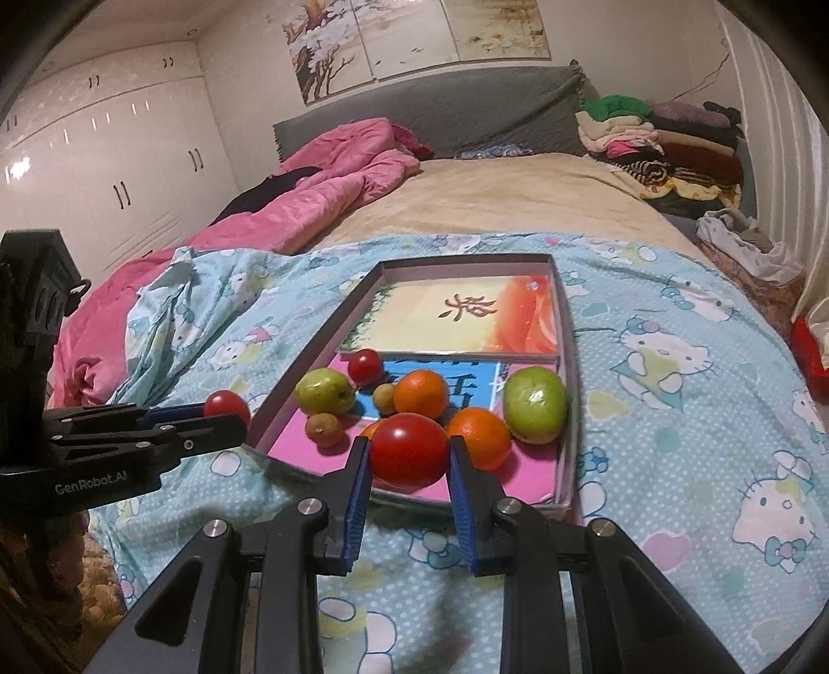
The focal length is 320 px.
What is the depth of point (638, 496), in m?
0.14
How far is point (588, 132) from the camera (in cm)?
118.9
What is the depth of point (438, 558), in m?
0.16
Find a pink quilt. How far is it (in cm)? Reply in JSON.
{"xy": [361, 160], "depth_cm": 131.4}
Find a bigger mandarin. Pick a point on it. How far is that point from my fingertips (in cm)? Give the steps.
Where the fingertips would meet: at (413, 450), depth ~ 12.9 cm
Bigger mandarin: at (421, 392), depth ~ 20.7 cm
Forward = object depth - fingertip depth = 20.7 - 12.9 = 7.8 cm
Right of the fingertips ~ 0.6 cm
Down from the fingertips ~ -1.7 cm
Distance = sqrt(forward**2 + right**2 + down**2) = sqrt(7.8**2 + 0.6**2 + (-1.7)**2) = 8.0 cm
